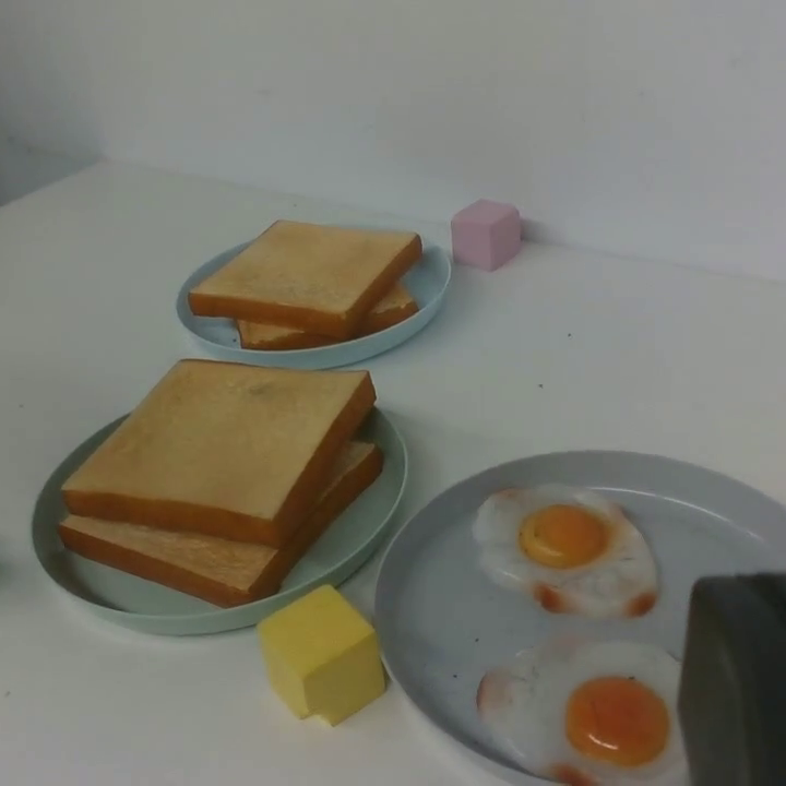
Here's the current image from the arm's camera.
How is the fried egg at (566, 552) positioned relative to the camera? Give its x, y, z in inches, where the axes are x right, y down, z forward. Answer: (3.5, 2.4, 16.9)
